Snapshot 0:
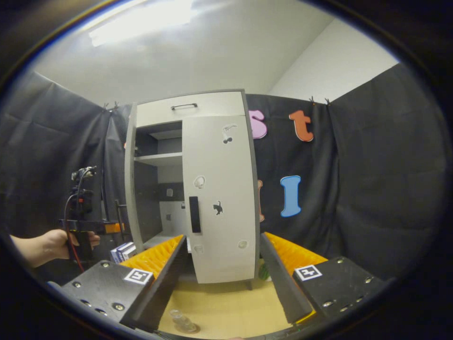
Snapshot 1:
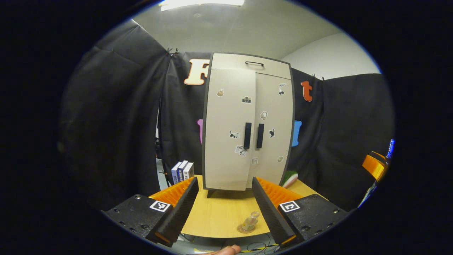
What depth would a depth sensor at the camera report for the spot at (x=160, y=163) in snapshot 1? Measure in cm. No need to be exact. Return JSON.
{"value_cm": 85}
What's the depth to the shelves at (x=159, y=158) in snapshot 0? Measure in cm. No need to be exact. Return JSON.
{"value_cm": 61}
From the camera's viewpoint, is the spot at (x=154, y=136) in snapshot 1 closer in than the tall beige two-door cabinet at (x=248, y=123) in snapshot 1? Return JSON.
{"value": false}
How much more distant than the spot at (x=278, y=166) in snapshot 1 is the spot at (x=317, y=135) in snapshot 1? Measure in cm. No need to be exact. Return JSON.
{"value_cm": 32}
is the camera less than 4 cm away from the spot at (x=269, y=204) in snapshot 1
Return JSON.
{"value": false}
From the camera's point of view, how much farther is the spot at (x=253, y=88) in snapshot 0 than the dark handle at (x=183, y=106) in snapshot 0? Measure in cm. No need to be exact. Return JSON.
{"value_cm": 168}
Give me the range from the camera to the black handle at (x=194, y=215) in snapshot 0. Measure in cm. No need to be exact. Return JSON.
{"value_cm": 50}
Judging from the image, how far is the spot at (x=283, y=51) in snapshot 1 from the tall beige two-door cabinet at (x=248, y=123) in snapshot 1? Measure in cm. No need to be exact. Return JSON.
{"value_cm": 224}
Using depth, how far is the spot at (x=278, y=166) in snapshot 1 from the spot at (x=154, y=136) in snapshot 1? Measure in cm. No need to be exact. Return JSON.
{"value_cm": 91}
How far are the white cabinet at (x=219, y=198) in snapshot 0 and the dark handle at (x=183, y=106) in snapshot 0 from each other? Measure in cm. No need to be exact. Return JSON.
{"value_cm": 46}
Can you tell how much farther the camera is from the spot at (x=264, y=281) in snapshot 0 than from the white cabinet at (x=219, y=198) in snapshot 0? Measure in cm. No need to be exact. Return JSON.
{"value_cm": 10}
